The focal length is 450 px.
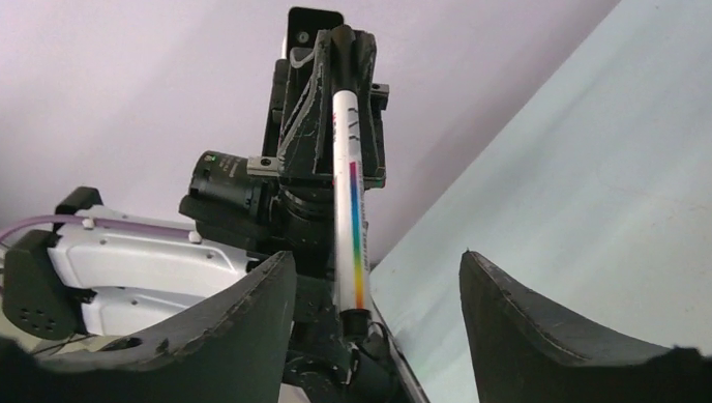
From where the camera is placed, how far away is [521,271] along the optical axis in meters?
0.49

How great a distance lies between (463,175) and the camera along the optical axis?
0.72 meters

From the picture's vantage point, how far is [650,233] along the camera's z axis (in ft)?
1.29

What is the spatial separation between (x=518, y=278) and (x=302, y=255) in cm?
25.8

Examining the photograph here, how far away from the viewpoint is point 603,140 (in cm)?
52.5

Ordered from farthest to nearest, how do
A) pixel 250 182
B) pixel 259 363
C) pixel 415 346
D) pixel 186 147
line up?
pixel 186 147 → pixel 415 346 → pixel 250 182 → pixel 259 363

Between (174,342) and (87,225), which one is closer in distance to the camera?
(174,342)

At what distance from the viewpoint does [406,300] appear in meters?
0.61

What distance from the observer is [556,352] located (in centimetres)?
6.7

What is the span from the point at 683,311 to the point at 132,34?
0.71 metres

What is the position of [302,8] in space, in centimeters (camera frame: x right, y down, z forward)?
(-3.8, -13.8, 32.4)

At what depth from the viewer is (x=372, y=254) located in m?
0.81

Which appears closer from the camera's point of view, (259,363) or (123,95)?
(259,363)

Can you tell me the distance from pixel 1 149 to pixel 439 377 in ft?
2.15

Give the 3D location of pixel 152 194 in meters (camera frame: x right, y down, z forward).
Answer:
(-0.310, -0.011, 0.696)

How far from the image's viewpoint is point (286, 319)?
13.3 cm

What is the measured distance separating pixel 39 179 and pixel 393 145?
1.743ft

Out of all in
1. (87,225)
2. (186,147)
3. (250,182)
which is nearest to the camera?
(250,182)

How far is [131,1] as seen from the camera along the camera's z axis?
2.036 ft

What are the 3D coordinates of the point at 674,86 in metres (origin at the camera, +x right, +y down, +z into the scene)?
(0.368, -0.133, 0.494)

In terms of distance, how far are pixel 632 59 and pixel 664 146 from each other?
0.651 ft

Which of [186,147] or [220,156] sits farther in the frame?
[186,147]

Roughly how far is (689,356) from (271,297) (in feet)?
0.31
